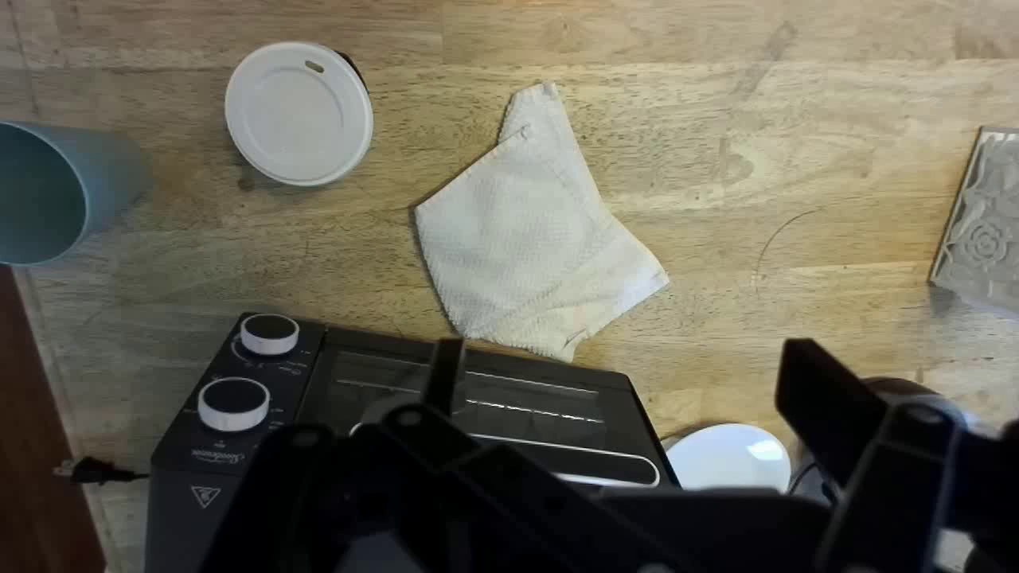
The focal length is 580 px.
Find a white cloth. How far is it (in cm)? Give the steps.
Location: (543, 269)
Opposite edges: (477, 160), (583, 339)
Span in pixels = sqrt((583 - 477)^2 + (339 - 160)^2) = 208 px
Real span: about 20.1 cm
Depth = focal length * real span / span in pixels = 580 * 20.1 / 208 = 56.0 cm
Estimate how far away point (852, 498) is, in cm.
8.6
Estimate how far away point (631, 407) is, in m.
0.530
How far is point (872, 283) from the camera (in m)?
0.603
